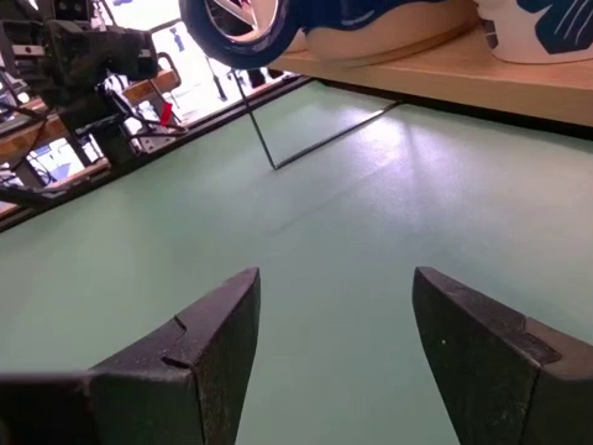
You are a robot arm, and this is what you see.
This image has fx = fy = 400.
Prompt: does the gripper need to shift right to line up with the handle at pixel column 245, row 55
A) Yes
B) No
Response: B

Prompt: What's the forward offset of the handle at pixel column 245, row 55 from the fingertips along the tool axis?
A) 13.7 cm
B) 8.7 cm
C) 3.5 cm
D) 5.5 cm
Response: A

